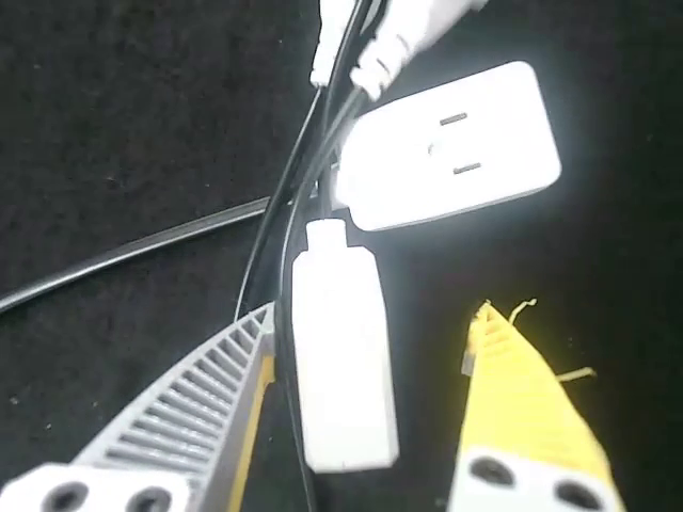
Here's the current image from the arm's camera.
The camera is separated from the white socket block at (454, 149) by 4.5 in.
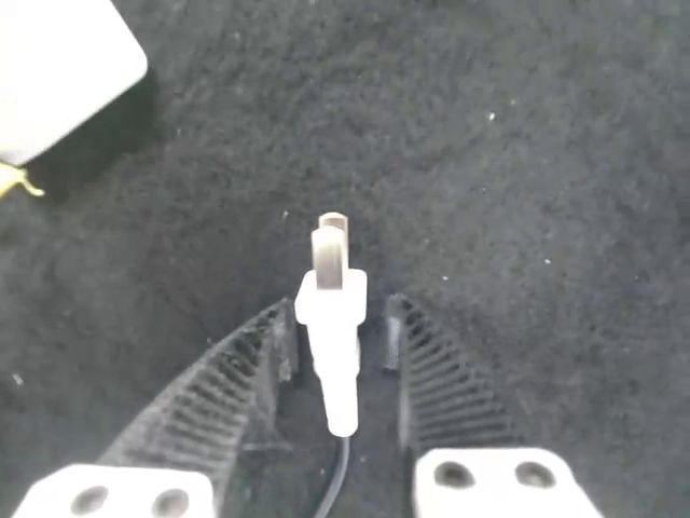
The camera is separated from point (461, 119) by 4.5 in.
